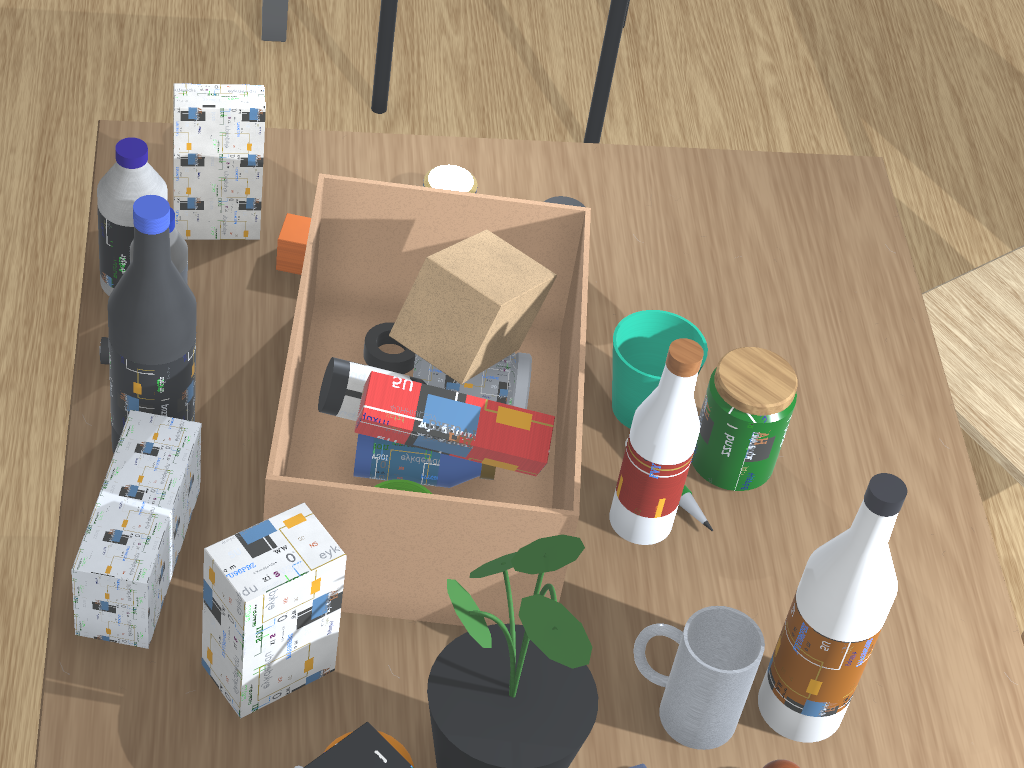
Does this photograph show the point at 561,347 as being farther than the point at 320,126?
No

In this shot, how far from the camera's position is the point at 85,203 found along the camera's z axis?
3364mm

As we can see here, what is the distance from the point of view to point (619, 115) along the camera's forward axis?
12.096 feet

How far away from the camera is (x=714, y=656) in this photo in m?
1.765

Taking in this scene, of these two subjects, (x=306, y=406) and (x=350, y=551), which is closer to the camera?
(x=350, y=551)

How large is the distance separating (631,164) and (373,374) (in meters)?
0.577

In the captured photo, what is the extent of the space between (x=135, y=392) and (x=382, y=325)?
0.305 m

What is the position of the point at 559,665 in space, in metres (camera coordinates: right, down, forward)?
(0.038, 0.226, 1.646)

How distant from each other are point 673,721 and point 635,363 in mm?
409

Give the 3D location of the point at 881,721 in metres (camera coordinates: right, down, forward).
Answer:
(0.325, 0.297, 1.798)

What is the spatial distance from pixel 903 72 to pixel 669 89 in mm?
472

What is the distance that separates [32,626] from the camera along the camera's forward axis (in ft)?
9.162

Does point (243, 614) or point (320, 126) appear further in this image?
point (320, 126)

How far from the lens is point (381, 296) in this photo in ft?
6.712

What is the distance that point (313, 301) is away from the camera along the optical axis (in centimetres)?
203.0

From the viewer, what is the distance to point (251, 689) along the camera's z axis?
1697 mm

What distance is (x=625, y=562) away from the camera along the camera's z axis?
1.883 m

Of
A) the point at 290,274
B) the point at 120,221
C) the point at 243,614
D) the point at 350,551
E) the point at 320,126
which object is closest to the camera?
the point at 243,614

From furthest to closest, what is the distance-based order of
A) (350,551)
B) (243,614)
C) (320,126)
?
(320,126), (350,551), (243,614)

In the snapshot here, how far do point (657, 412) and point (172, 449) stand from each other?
0.425 metres

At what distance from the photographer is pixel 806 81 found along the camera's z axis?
12.539 ft

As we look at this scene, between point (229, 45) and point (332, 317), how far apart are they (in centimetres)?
175.9

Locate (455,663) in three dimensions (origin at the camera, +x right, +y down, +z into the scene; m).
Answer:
(-0.045, 0.223, 1.635)
